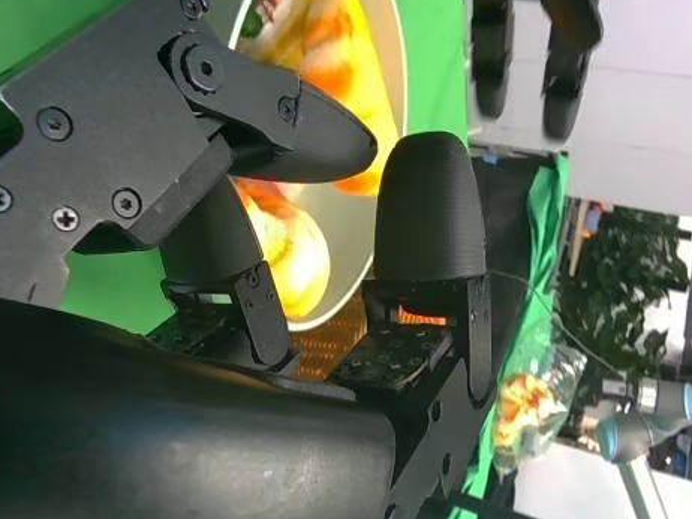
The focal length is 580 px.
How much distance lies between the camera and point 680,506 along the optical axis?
5.278 feet

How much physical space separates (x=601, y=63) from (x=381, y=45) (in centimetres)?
232.8

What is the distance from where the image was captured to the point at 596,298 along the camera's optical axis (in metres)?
4.22

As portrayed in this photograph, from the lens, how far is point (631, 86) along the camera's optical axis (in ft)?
7.65

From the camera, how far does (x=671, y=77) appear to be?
2.23 meters

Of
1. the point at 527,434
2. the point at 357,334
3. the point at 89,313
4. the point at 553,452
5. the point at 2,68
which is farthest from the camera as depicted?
the point at 553,452

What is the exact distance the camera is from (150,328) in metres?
0.34

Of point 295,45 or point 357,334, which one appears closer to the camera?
point 295,45

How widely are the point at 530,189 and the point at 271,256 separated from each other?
1.09 m

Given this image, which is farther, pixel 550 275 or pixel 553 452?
pixel 553 452

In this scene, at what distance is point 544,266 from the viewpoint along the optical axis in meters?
1.18

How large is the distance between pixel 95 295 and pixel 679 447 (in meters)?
6.18

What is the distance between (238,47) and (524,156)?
111.8 centimetres

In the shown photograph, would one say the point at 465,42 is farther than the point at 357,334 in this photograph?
Yes

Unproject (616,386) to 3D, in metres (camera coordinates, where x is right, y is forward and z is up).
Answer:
(0.578, 1.183, -0.272)

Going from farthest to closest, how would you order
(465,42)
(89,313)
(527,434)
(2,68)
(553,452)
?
(553,452), (527,434), (465,42), (89,313), (2,68)

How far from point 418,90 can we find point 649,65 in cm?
204.0

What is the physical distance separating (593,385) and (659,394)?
0.440 feet

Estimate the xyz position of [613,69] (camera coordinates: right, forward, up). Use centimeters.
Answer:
(109.7, 232.6, 78.2)

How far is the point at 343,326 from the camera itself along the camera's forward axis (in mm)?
445

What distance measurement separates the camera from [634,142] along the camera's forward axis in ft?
8.29

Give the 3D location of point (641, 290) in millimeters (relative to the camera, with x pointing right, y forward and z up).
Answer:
(2225, 4177, -234)

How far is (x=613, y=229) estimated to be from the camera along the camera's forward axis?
165.89 inches
